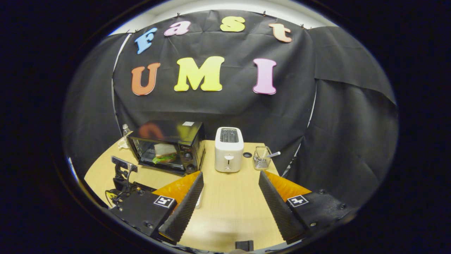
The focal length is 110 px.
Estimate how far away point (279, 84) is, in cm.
64.8
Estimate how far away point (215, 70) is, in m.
0.662
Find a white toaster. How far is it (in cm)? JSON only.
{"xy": [229, 143], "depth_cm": 43.2}
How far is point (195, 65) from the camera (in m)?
0.645
